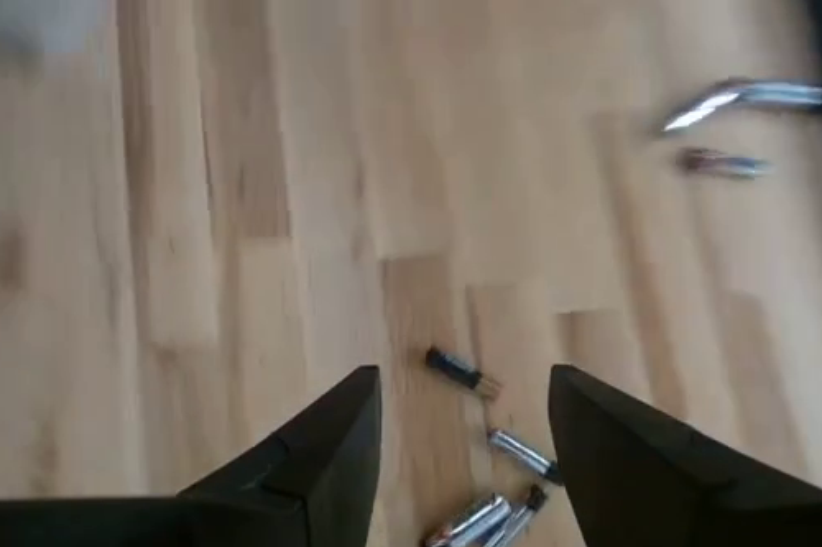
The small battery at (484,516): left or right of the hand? right
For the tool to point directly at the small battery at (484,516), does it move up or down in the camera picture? down
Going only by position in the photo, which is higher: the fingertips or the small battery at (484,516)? the fingertips
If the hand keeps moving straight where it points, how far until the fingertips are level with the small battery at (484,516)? 11.5 cm
